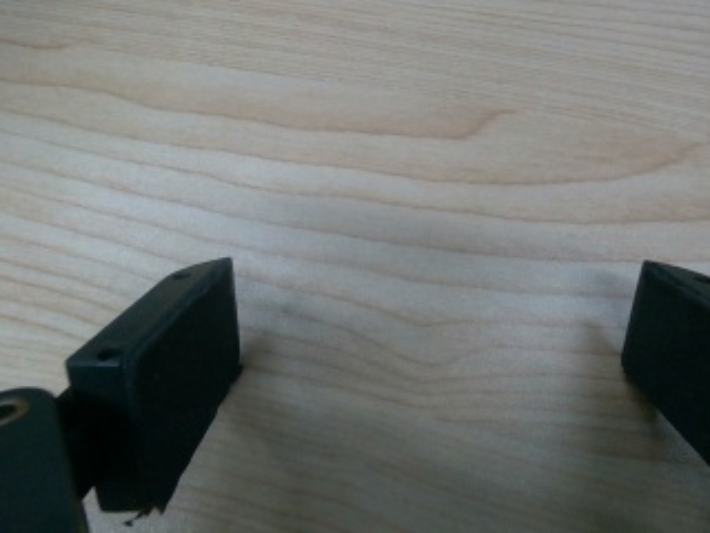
(1) How far does pixel [693, 471] lie from the point of view of this shot? (Unit: m) Reply in plain English.
Solution: The depth at pixel [693, 471] is 0.087 m.
(2) Checking: how far is pixel [276, 340] from my camera right now? (Unit: m) Reply in plain English.
Solution: The depth of pixel [276, 340] is 0.104 m.
(3) does pixel [398, 258] exceed 0.055 m in distance from the camera
Solution: yep
(4) Roughly how far is pixel [648, 380] from pixel [693, 471] in the actual scene? (Unit: m) Reply in plain English.
Solution: The distance separating pixel [648, 380] and pixel [693, 471] is roughly 0.021 m.
